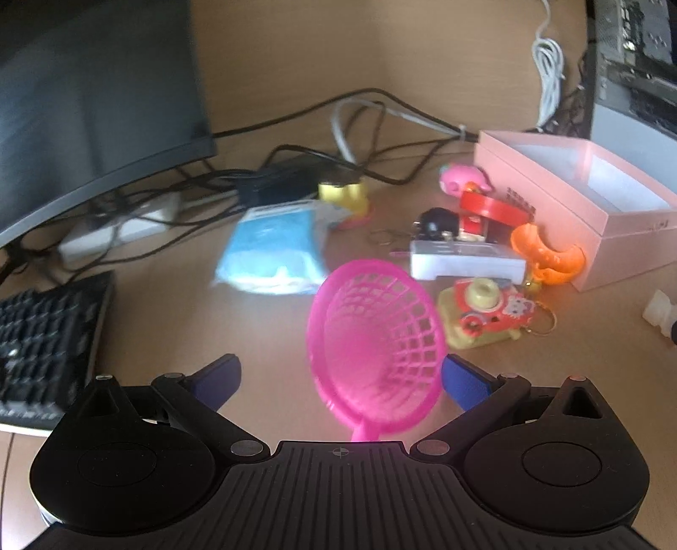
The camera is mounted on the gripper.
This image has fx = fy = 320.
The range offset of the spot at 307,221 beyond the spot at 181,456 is 152 mm.
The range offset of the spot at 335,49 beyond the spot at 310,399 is 148 mm.
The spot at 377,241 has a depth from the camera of 260 mm.
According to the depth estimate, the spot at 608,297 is 180 mm from the camera.
